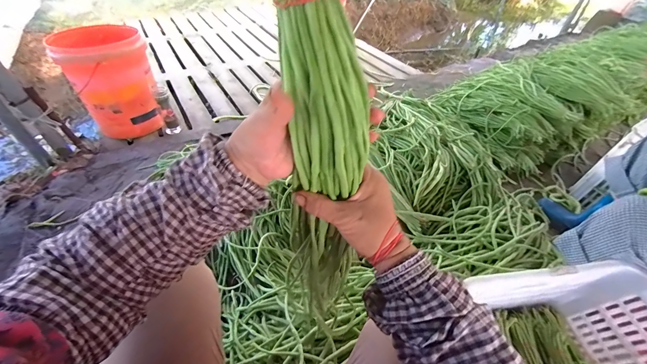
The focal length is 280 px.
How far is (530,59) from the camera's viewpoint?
1.443m

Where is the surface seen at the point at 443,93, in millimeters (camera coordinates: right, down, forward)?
(621, -455, 1466)

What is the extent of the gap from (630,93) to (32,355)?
2178 mm

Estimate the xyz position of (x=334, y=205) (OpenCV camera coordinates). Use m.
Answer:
(0.010, 0.022, 0.275)

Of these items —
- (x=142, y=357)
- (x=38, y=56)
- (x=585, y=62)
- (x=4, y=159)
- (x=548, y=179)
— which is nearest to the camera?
(x=142, y=357)

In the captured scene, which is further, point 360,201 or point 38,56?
point 38,56

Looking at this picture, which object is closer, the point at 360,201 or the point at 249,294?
the point at 360,201

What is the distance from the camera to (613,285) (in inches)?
23.25

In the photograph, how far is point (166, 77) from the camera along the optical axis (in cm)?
165.9

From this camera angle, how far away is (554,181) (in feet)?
3.778

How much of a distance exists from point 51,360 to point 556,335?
843 mm

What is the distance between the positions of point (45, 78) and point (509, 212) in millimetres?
2957

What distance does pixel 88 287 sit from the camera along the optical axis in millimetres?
238

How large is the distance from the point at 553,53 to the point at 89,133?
297.2 centimetres

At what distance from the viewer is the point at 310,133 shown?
240 millimetres

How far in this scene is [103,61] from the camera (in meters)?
0.986

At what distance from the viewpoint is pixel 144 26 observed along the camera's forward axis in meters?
2.280

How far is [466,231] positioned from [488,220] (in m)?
0.065

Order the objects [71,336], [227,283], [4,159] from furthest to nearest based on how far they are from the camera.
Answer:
[4,159] > [227,283] > [71,336]

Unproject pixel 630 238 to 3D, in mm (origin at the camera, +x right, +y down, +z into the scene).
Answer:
(589, 108, 544)

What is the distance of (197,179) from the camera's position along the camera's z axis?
0.258 m

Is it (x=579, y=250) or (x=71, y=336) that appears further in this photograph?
(x=579, y=250)

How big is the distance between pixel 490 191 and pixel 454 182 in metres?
0.112
